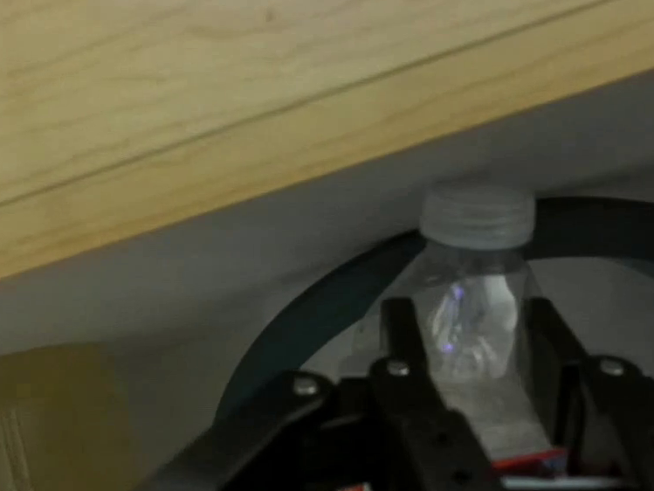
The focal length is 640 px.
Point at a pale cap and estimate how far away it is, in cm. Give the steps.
Location: (478, 216)
Opposite edges: (422, 211), (534, 221)
Size in the image = sqrt((534 - 422)^2 + (221 - 211)^2) = 112 px
Actual size ≈ 3.0 cm
Distance = focal length * actual size / size in the image = 640 * 3.0 / 112 = 17.1 cm
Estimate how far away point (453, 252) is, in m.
0.169
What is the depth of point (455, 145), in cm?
13.9
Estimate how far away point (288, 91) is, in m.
0.135
